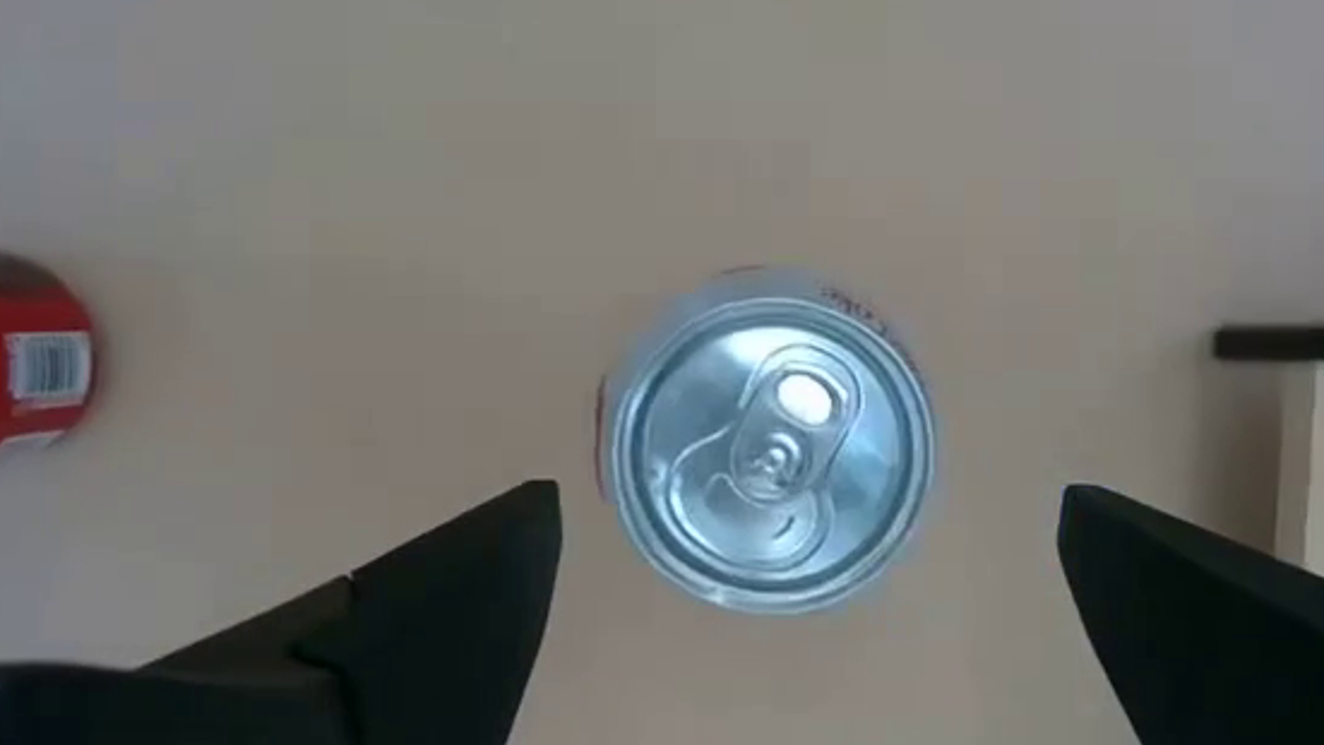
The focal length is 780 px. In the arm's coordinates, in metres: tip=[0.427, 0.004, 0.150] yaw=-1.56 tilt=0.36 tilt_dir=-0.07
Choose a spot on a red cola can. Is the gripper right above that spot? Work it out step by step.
Red cola can: at (30, 366)
Going straight down, the gripper lands at: (799, 492)
Offset right in the picture ≈ -0.203 m
Offset up in the picture ≈ 0.022 m
Picture right, in the arm's axes = (cos(yaw), sin(yaw)) = (cos(-1.56), sin(-1.56)) = (0.011, -1.000)
Picture up, in the arm's axes = (-sin(yaw), cos(yaw)) = (1.000, 0.011)
Move = offset right · picture right + offset up · picture up = -0.203 · (0.011, -1.000) + 0.022 · (1.000, 0.011) = (0.020, 0.203) m
New position = tip + move = (0.427, 0.004) + (0.020, 0.203) = (0.447, 0.207) m
Length of the move = √(0.020² + 0.203²) = 0.204 m
Lined up (within 0.02 m)? 0.204 ≥ 0.02, so no
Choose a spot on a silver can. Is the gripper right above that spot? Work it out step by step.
Silver can: at (767, 426)
Going straight down, the gripper lands at: (799, 492)
Offset right in the picture ≈ -0.006 m
Offset up in the picture ≈ 0.011 m
Picture right, in the arm's axes = (cos(yaw), sin(yaw)) = (cos(-1.56), sin(-1.56)) = (0.011, -1.000)
Picture up, in the arm's axes = (-sin(yaw), cos(yaw)) = (1.000, 0.011)
Move = offset right · picture right + offset up · picture up = -0.006 · (0.011, -1.000) + 0.011 · (1.000, 0.011) = (0.011, 0.006) m
New position = tip + move = (0.427, 0.004) + (0.011, 0.006) = (0.438, 0.010) m
Length of the move = √(0.011² + 0.006²) = 0.013 m
Lined up (within 0.02 m)? 0.013 < 0.02, so yes
